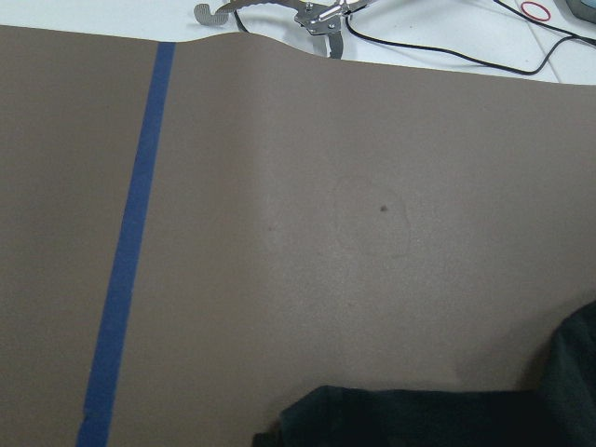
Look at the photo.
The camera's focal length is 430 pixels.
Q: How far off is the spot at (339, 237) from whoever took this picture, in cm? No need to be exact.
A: about 21 cm
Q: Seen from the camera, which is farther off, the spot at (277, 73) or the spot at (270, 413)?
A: the spot at (277, 73)
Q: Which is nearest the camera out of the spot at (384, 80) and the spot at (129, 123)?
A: the spot at (129, 123)
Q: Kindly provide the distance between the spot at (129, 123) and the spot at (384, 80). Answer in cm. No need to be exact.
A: about 16 cm
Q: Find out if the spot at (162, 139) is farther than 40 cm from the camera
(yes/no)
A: no
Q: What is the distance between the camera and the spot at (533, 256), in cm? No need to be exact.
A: about 22 cm
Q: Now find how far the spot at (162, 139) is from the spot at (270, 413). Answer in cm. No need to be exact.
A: about 14 cm
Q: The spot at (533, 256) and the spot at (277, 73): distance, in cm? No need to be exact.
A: about 18 cm
